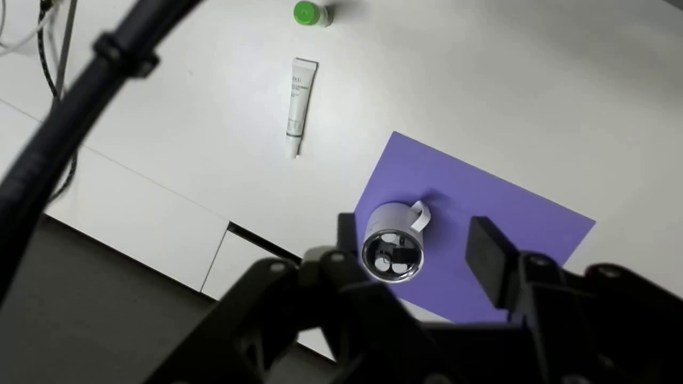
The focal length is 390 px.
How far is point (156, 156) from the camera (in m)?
0.645
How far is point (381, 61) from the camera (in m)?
0.534
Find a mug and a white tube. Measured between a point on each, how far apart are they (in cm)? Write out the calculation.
Mug: at (387, 216), depth ≈ 55.4 cm
White tube: at (300, 101), depth ≈ 55.9 cm
Offset in the image plane ≈ 20.5 cm
Depth offset = 55.9 - 55.4 = 0.5 cm
Straight-line distance = √(offset in the image plane² + depth offset²) = √(20.5² + 0.5²) = 20.5 cm
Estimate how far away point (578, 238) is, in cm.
58.1
